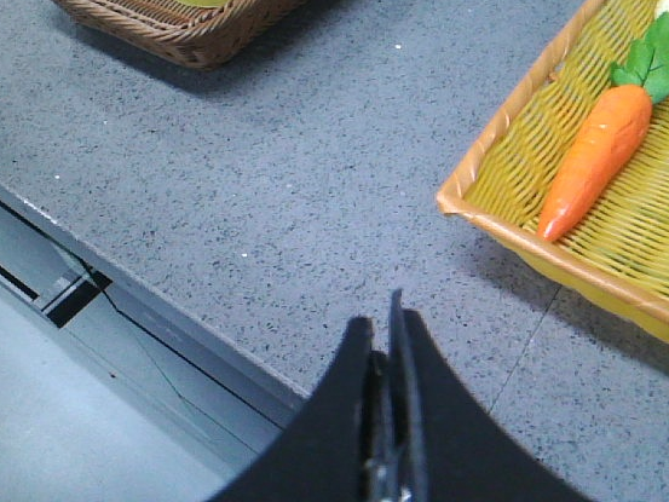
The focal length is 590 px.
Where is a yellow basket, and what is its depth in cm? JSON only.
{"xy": [667, 253], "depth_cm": 35.9}
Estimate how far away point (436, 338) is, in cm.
33.8
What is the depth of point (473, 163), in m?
0.333
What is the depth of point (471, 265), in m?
0.368
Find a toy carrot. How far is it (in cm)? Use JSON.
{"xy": [613, 130], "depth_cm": 38.1}
